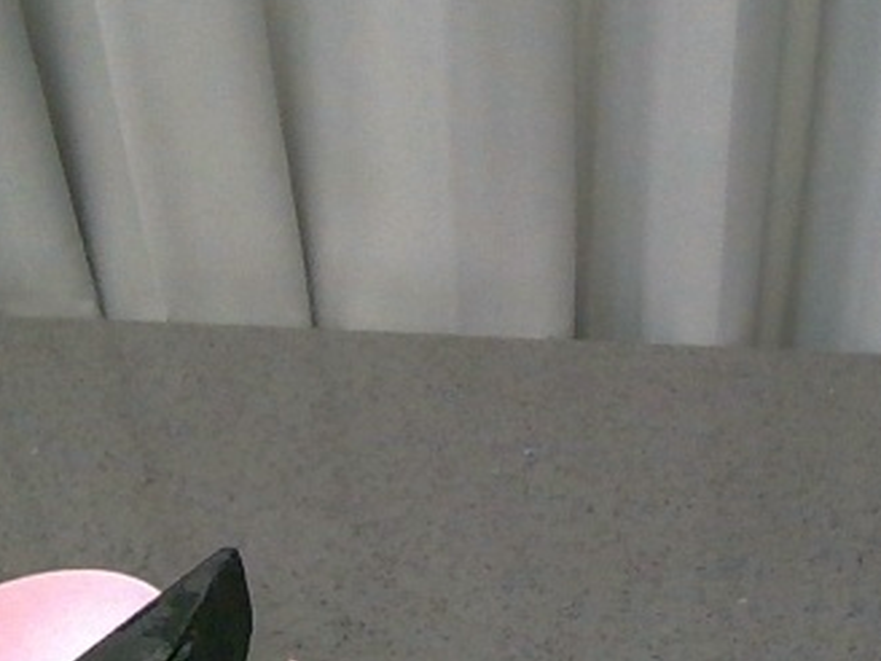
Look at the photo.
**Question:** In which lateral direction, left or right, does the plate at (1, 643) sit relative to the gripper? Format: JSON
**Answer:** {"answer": "left"}

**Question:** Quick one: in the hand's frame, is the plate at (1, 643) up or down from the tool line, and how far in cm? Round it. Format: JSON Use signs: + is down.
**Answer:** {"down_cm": 26}

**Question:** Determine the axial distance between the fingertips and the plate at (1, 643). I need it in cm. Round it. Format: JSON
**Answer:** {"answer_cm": 23}

